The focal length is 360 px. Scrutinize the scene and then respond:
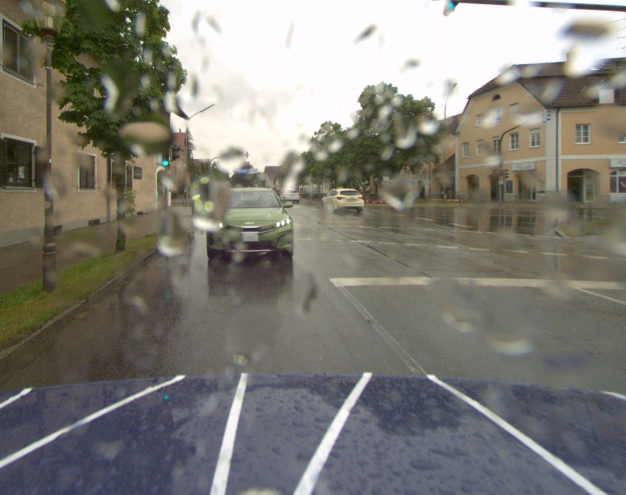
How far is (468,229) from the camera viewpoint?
44.7 meters

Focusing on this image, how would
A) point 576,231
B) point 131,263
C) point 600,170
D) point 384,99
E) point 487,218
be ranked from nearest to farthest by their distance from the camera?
point 131,263
point 576,231
point 600,170
point 384,99
point 487,218

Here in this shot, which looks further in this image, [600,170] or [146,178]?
[600,170]

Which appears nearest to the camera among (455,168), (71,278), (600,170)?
(71,278)

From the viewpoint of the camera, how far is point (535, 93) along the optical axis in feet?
111

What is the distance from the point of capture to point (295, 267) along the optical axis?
299 inches

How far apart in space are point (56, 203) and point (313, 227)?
914 cm

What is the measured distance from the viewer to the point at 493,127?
39.4 m

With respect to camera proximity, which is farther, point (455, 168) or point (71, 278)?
point (455, 168)

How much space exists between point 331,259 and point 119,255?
4.64m

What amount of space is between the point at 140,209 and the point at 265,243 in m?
13.2

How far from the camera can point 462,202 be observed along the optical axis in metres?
37.4

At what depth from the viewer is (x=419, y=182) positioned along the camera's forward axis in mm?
53859

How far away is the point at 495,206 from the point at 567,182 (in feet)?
19.8

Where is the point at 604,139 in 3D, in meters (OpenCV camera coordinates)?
(22.88, -9.03, 33.25)

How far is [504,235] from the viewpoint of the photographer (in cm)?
3911

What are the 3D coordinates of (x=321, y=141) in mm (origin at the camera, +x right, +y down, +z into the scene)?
(1254, -20153, 68402)

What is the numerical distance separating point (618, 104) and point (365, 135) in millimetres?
19962

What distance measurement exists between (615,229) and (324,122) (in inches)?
2366

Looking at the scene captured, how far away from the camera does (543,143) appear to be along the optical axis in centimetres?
3419

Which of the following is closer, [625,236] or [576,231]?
[625,236]

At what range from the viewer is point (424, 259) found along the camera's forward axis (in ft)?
29.8

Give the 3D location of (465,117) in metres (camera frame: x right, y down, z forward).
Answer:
(16.62, -14.80, 42.87)
